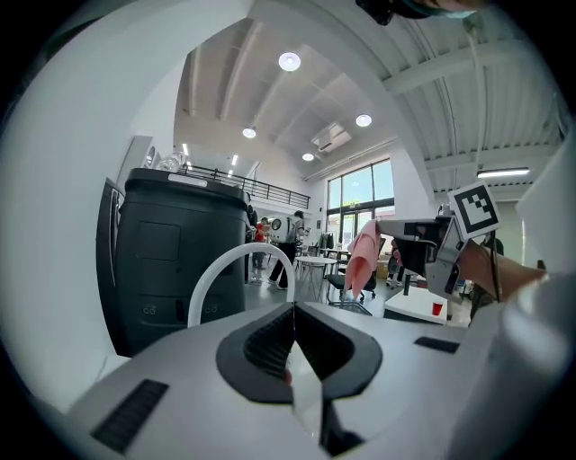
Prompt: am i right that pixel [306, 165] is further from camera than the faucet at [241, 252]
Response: Yes

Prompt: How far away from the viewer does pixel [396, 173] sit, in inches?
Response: 137.4 inches

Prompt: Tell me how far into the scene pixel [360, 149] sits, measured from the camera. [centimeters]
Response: 410.3 centimeters

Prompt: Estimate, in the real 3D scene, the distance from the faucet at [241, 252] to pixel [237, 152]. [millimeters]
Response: 5999 millimeters

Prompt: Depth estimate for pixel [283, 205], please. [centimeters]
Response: 619.2 centimeters

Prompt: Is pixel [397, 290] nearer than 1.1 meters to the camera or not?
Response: No

